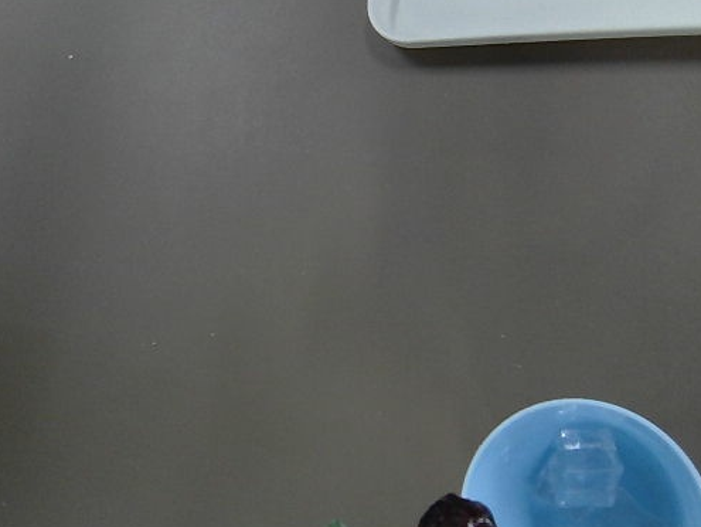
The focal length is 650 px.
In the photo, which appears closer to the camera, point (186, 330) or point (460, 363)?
point (460, 363)

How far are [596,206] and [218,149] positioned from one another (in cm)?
23.5

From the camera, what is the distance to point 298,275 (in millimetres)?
369

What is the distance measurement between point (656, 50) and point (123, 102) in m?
0.349

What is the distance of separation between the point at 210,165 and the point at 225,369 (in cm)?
13.2

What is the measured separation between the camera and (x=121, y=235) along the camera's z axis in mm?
436

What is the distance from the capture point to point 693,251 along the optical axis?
0.284 m

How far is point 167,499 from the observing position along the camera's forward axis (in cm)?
36.5

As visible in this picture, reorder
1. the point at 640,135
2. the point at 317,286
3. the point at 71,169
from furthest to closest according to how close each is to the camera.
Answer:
the point at 71,169, the point at 317,286, the point at 640,135

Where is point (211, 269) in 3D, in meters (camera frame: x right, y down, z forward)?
(-0.083, 0.004, 0.396)

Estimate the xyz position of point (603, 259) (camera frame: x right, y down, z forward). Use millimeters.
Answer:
(118, -2, 299)

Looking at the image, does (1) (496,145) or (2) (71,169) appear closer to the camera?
(1) (496,145)

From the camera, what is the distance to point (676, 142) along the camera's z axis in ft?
0.983

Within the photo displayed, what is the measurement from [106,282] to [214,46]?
6.85 inches

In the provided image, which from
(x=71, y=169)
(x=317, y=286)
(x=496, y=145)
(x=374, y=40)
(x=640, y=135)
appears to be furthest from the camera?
(x=71, y=169)

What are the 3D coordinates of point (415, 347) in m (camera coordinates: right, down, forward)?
(0.033, 0.042, 0.327)

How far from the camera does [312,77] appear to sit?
0.404m

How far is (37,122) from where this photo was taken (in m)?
0.506

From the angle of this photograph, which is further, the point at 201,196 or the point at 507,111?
the point at 201,196

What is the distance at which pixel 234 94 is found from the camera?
1.404 feet

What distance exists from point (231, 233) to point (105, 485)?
162mm

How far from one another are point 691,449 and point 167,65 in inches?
15.63

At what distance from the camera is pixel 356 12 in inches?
15.90
